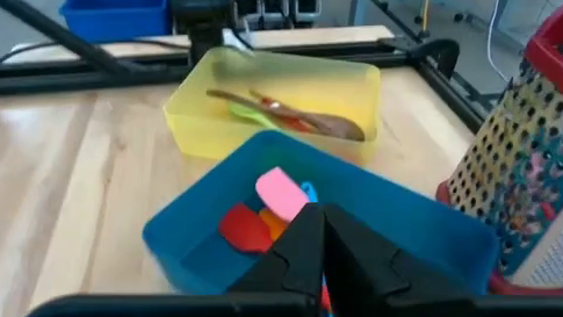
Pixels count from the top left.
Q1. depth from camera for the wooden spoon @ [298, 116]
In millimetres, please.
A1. 533 millimetres

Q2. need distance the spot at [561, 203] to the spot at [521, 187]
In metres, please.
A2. 0.031 metres

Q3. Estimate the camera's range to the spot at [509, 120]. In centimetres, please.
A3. 31.2 centimetres

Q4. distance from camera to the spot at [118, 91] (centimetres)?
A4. 59.7 centimetres

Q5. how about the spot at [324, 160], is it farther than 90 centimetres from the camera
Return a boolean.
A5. false

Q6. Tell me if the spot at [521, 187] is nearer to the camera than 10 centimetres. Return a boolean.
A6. false

